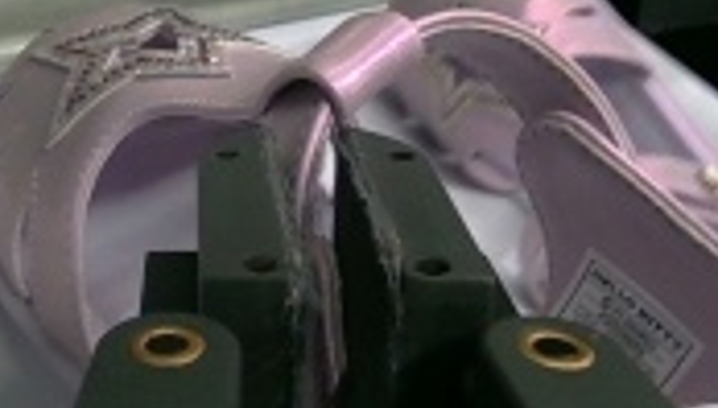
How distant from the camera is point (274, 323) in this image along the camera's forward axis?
0.081 meters

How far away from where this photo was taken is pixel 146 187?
6.77 inches

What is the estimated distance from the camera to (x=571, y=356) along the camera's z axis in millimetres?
77

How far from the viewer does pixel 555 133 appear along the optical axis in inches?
7.17

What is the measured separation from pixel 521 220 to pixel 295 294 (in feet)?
0.786

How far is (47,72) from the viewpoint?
16.4 centimetres

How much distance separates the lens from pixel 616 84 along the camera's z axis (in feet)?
0.980

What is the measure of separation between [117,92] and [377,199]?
0.240ft

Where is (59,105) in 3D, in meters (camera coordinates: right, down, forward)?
(-0.054, -0.018, 0.155)

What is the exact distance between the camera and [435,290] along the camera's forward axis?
8.0 cm

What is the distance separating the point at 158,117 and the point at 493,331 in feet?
0.313

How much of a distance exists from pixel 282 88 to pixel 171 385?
0.285ft

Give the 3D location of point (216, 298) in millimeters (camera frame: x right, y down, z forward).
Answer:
(-13, 9, 80)

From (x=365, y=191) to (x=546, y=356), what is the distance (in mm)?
26

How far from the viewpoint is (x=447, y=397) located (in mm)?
82

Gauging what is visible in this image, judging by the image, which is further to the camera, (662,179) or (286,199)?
(662,179)

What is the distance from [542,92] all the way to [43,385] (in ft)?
0.374

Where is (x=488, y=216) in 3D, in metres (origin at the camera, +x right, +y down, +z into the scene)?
(0.042, 0.004, 0.309)

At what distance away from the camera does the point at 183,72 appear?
0.149 m
